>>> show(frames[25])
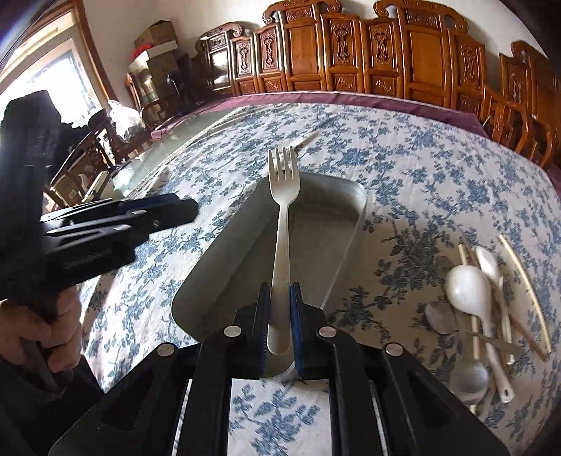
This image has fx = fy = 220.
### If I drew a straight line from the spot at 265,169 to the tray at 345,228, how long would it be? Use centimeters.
18.8 centimetres.

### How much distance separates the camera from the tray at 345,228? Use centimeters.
24.9 centimetres.

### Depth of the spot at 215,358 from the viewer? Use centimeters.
6.3 centimetres.

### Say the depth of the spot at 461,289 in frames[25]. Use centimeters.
14.7 centimetres.

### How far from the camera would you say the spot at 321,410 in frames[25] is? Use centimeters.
13.6 centimetres.

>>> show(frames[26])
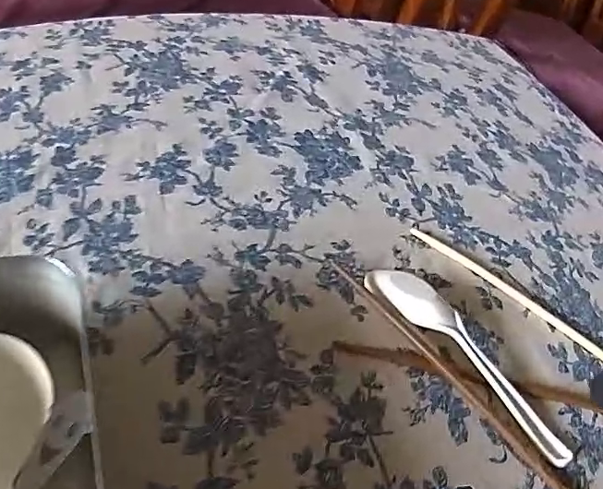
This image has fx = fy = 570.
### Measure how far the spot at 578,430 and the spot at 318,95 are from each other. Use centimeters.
34.0 centimetres.

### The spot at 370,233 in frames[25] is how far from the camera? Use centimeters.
23.8 centimetres.

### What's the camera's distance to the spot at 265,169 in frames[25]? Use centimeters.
36.4 centimetres.

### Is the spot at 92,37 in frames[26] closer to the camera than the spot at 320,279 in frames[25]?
No.

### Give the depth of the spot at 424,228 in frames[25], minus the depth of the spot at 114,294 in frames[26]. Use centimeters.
-6.3 centimetres.

